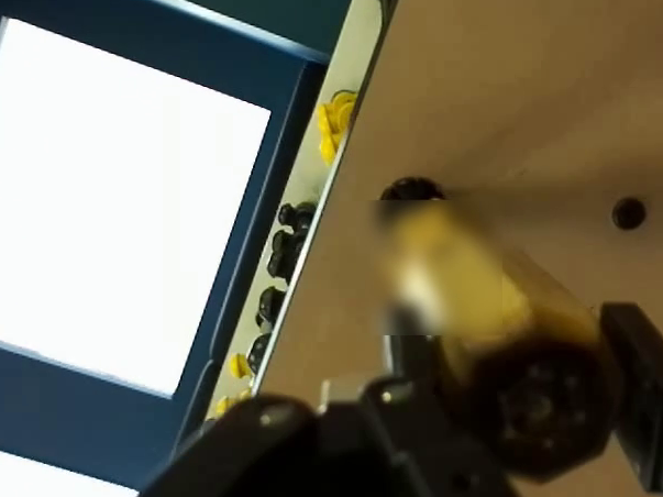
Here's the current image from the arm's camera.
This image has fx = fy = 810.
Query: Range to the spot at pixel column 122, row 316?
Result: 2.99 metres.
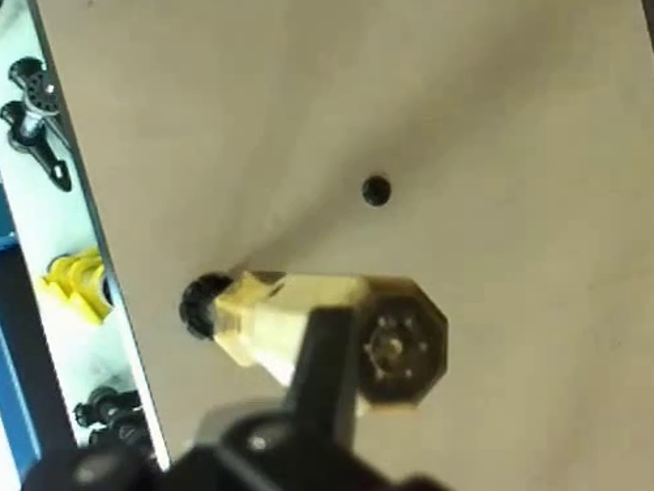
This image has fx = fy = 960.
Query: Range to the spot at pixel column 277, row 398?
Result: 0.42 metres.
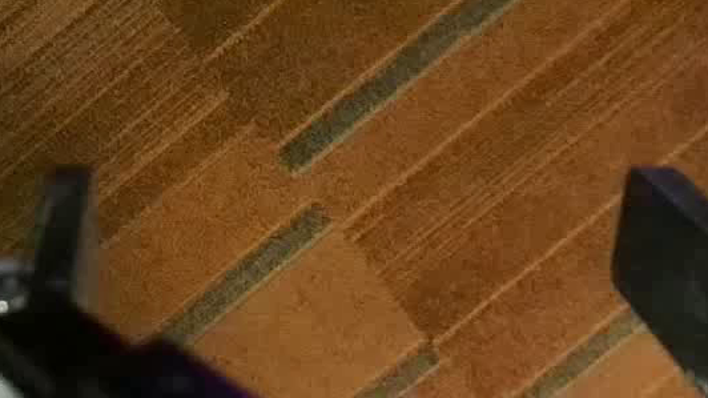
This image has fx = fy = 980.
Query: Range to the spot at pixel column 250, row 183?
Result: 1.41 metres.
